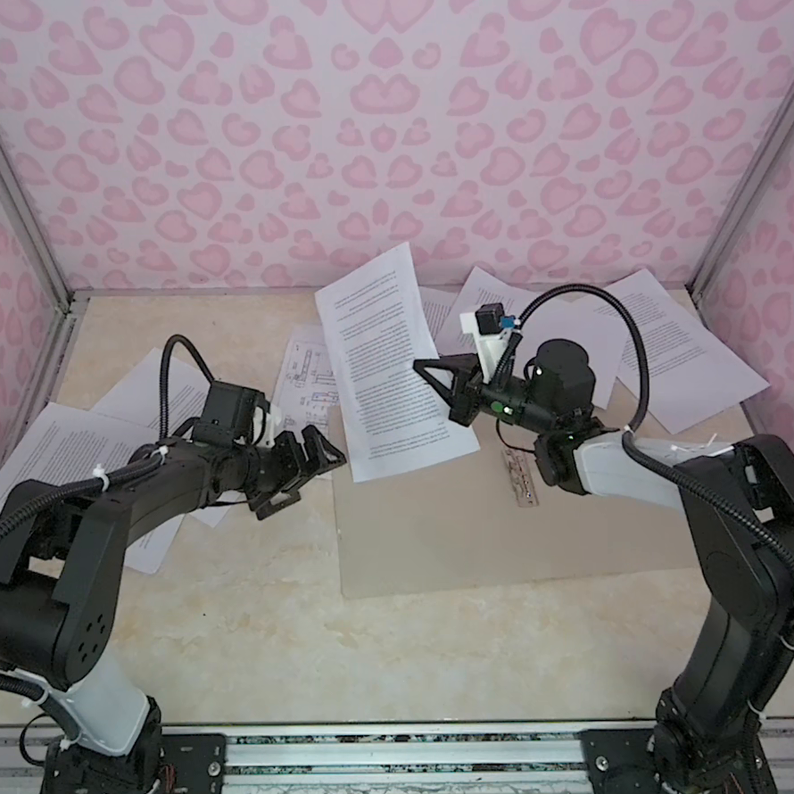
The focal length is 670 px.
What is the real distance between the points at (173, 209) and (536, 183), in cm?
60.7
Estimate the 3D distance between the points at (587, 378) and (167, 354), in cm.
48.0
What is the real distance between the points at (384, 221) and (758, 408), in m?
0.701
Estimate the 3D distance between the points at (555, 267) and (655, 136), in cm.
28.8
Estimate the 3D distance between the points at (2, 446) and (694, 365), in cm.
114.9
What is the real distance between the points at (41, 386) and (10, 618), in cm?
74.7
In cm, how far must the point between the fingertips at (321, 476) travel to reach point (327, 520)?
6.9
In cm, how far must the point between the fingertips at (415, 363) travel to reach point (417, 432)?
9.5
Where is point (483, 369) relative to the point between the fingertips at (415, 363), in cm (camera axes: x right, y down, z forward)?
7.4, 0.6, -7.8
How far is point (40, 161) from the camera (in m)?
1.062
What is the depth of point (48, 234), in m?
1.168
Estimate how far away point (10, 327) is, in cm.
111.2
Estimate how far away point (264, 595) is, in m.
0.882
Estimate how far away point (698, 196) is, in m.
1.119
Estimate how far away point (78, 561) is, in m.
0.478
